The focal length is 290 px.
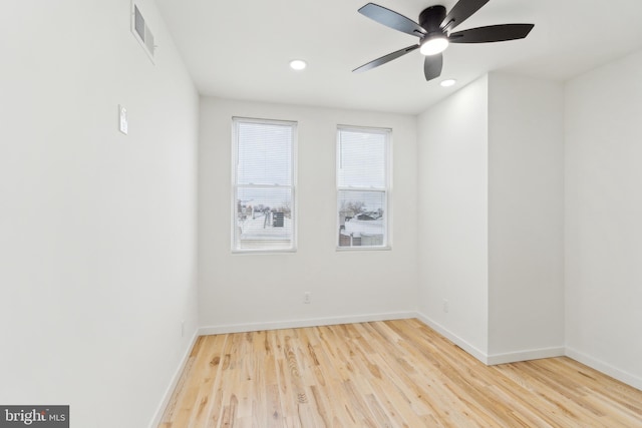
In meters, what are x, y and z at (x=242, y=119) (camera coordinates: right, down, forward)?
(-0.95, -1.14, 3.54)

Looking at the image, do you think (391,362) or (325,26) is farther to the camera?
(391,362)

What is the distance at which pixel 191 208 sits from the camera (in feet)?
9.77

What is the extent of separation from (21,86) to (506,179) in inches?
129

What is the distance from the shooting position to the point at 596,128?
8.69 feet

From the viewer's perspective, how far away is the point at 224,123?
135 inches

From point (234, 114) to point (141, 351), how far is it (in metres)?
2.64

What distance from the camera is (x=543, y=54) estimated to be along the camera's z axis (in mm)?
2445

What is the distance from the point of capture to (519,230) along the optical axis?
281cm

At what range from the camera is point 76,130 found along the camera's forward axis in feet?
3.54

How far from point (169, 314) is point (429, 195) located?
311cm

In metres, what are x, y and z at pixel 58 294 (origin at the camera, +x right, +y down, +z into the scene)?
(-0.89, 0.27, 1.00)

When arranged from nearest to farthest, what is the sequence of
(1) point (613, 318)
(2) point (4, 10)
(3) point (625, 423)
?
(2) point (4, 10), (3) point (625, 423), (1) point (613, 318)

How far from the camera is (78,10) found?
1090 mm

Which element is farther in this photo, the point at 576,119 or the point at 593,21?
the point at 576,119

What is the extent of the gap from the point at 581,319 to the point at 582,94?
2.13 m

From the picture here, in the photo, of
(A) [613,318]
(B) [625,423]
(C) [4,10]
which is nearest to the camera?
(C) [4,10]

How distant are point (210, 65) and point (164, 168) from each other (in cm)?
118

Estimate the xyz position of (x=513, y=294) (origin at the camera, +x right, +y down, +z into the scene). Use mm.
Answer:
(1840, 769, 2797)

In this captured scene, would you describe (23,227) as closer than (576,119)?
Yes

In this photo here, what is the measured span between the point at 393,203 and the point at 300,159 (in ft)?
4.52

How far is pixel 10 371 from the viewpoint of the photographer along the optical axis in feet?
2.66

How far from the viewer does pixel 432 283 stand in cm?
366
